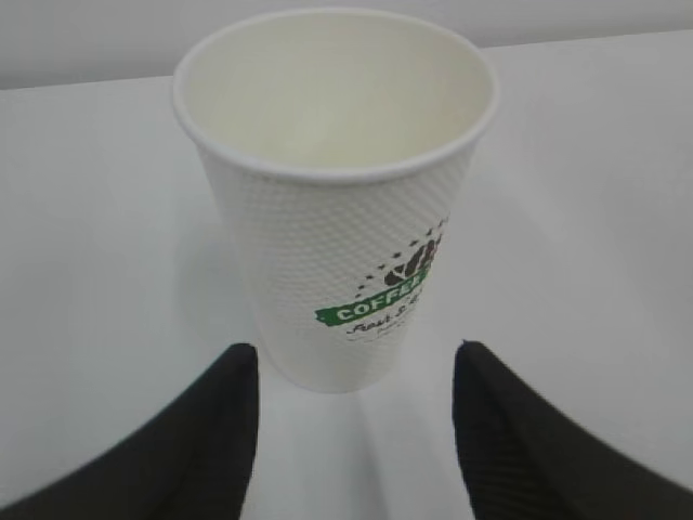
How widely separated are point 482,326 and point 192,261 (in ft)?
0.452

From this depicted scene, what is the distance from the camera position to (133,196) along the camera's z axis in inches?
11.30

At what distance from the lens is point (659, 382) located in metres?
0.215

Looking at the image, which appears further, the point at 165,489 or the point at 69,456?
the point at 69,456

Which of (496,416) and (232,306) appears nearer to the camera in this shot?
(496,416)

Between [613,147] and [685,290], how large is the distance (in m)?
0.116

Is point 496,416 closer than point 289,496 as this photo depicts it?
Yes

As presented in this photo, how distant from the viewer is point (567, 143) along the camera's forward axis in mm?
335

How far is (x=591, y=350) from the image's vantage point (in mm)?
225

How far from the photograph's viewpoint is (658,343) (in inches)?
8.99

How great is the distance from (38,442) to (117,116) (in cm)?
21.7

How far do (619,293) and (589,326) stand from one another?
28mm

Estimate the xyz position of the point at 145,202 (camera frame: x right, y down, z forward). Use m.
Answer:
(-0.107, -0.021, 0.284)

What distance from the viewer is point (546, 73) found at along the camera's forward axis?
0.401m

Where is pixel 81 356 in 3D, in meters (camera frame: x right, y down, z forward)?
(-0.106, 0.046, 0.216)

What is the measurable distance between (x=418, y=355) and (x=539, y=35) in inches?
13.90

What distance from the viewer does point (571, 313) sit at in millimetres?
239

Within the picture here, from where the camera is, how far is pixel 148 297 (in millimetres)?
239

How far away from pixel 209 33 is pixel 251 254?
291 millimetres

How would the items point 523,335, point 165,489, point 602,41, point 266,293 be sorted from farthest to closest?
point 602,41 > point 523,335 > point 266,293 > point 165,489

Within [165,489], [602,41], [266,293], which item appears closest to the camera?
[165,489]

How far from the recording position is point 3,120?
332mm

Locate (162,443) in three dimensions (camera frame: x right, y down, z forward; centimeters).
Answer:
(-2.7, 2.9, 7.8)
